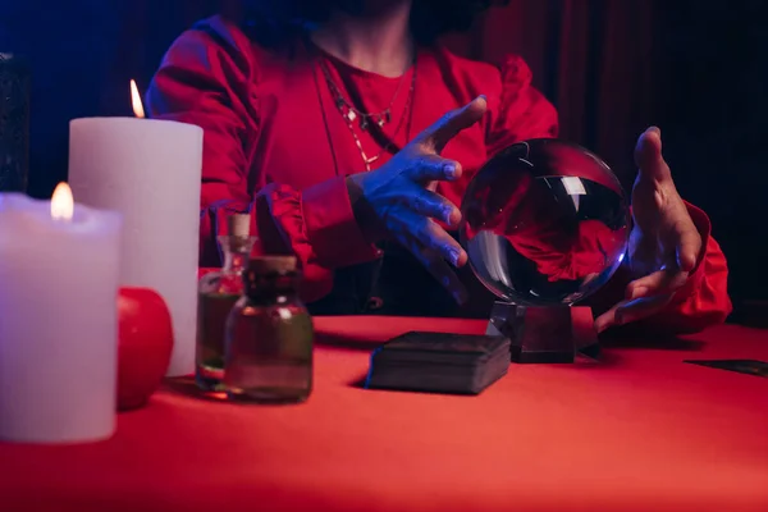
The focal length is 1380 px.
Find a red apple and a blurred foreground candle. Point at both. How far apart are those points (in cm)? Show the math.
Red apple: pixel (142, 346), depth ≈ 88.3 cm
Blurred foreground candle: pixel (149, 206), depth ≈ 95.4 cm
Offset across the image ≈ 9.2 cm
Depth offset = 95.4 − 88.3 = 7.1 cm
Straight-line distance = √(offset across the image² + depth offset²) = √(9.2² + 7.1²) = 11.6 cm
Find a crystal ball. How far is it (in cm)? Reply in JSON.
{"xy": [544, 223], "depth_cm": 116.4}
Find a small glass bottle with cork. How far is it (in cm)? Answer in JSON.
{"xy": [220, 302], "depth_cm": 95.8}
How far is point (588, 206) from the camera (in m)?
1.156
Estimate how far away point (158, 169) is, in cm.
95.4
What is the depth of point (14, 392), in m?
0.805
